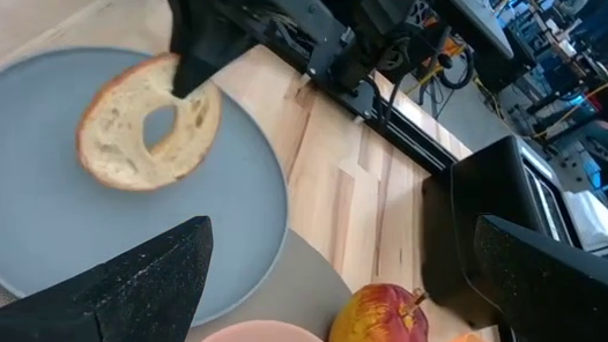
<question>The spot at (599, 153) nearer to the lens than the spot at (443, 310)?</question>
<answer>no</answer>
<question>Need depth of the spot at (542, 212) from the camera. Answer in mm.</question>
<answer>441 mm</answer>
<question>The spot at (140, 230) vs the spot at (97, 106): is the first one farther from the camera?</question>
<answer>yes</answer>
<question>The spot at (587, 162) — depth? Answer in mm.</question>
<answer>4232 mm</answer>
